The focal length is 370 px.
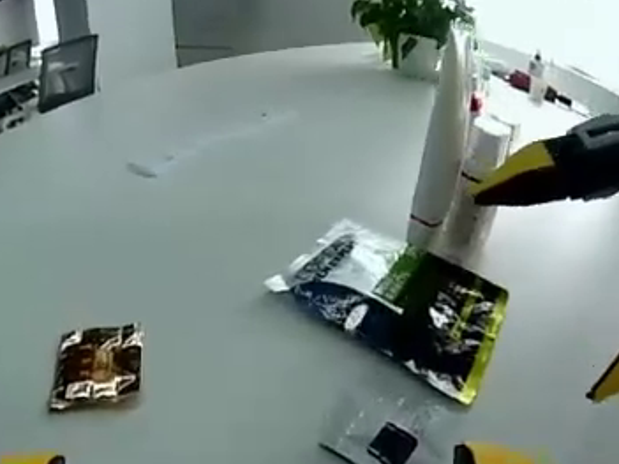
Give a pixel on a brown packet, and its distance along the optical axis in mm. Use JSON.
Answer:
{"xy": [99, 366], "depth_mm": 194}

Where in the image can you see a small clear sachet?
[383, 445]

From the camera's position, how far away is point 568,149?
15.6cm

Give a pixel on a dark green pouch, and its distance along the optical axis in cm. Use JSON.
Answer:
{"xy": [406, 309], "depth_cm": 24.8}

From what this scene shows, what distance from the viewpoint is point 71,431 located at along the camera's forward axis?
0.157 meters

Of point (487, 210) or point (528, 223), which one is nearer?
point (487, 210)

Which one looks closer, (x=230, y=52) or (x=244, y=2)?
(x=244, y=2)

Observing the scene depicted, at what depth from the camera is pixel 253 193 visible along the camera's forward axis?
0.374 meters

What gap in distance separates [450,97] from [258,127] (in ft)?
1.166

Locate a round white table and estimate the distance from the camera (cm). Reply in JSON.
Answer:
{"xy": [221, 212], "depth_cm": 34.4}

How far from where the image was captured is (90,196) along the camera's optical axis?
0.368 metres

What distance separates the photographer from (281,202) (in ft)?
1.184

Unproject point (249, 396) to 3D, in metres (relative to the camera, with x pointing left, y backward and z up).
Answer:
(0.032, -0.192, -0.091)

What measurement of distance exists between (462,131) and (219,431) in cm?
24.7

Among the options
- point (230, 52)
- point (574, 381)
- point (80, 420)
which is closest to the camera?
point (80, 420)

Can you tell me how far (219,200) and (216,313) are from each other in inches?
5.94

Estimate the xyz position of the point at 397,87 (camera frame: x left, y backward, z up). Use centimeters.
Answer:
(-21.8, -84.0, 35.2)

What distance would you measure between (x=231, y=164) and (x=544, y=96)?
125.0 cm

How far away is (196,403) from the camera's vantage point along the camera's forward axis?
0.185 meters

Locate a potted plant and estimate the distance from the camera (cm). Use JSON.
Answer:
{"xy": [417, 14], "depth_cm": 85.1}

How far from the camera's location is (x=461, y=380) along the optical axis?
0.671 feet

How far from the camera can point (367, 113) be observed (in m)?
0.623
